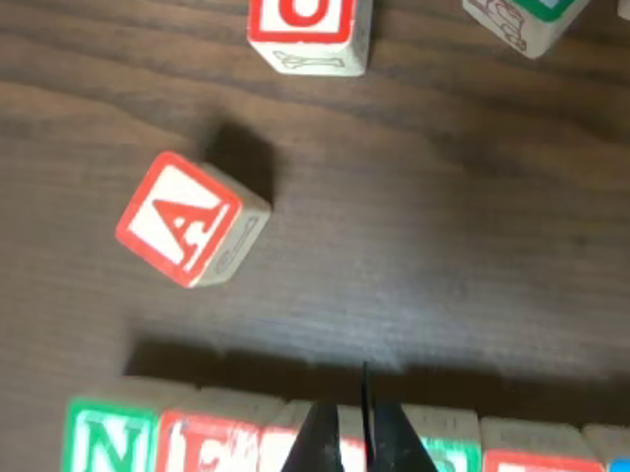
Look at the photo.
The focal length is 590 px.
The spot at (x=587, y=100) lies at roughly 17.5 centimetres from the camera.
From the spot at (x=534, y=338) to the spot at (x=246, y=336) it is 9.3 centimetres.
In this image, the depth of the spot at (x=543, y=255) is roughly 17.7 centimetres.
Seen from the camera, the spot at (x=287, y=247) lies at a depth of 19.6 centimetres.
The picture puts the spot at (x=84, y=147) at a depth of 21.3 centimetres.
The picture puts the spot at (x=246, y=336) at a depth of 19.8 centimetres.
